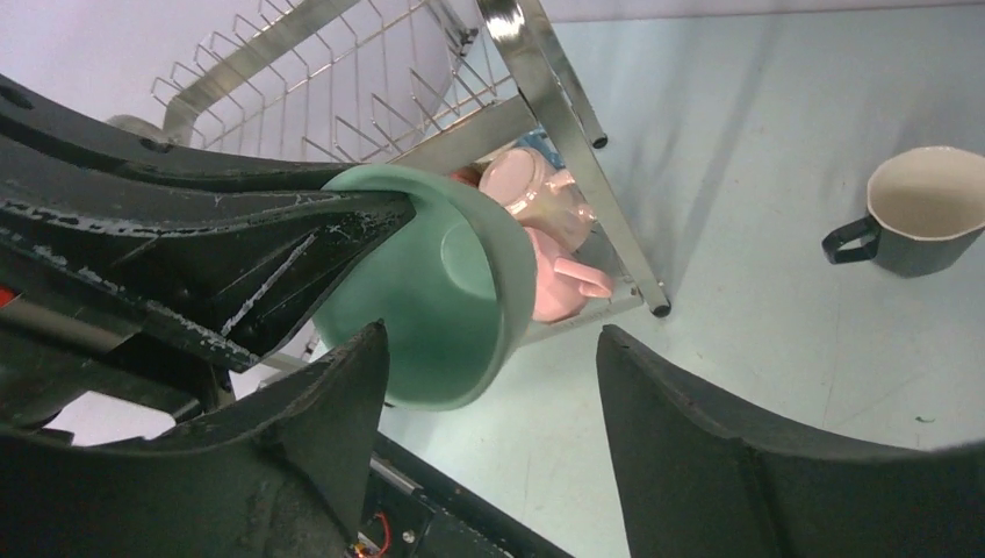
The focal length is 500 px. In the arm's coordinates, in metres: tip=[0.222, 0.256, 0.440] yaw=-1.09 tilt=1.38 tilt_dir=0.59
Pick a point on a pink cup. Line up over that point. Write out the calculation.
Pink cup: pixel (573, 284)
Going straight down, the gripper lands at: (496, 339)
Gap right in the picture ≈ -0.084 m (measured in the arm's xy plane; from this camera angle, the point appears right of the landing spot)
Gap up in the picture ≈ 0.175 m
Picture right, in the arm's axes = (cos(yaw), sin(yaw)) = (cos(-1.09), sin(-1.09)) = (0.462, -0.887)
Picture up, in the arm's axes = (-sin(yaw), cos(yaw)) = (0.887, 0.462)
Move = gap right × picture right + gap up × picture up = -0.084 × (0.462, -0.887) + 0.175 × (0.887, 0.462) = (0.116, 0.155) m
New position = tip + move = (0.222, 0.256) + (0.116, 0.155) = (0.338, 0.411) m
Distance to move = √(0.116² + 0.155²) = 0.194 m
Lined up already (within 0.02 m)? 0.194 ≥ 0.02, so no
